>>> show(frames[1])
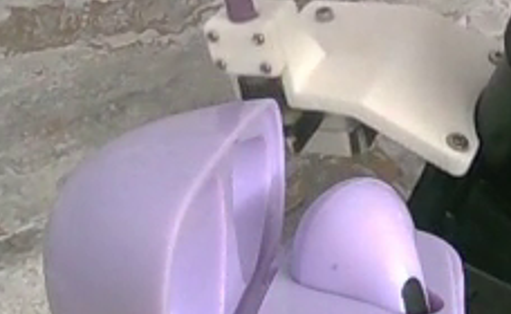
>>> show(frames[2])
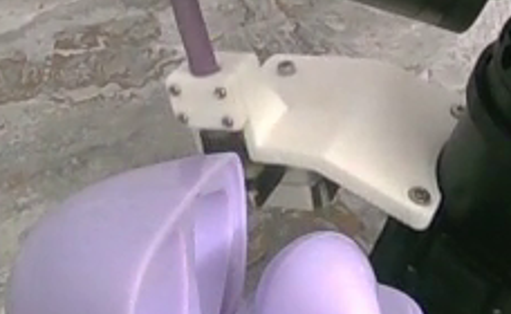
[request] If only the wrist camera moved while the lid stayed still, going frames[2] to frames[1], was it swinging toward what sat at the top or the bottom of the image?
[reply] the bottom
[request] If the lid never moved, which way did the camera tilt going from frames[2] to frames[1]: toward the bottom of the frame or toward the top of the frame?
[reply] toward the bottom of the frame
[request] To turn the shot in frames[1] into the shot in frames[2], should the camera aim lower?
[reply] no
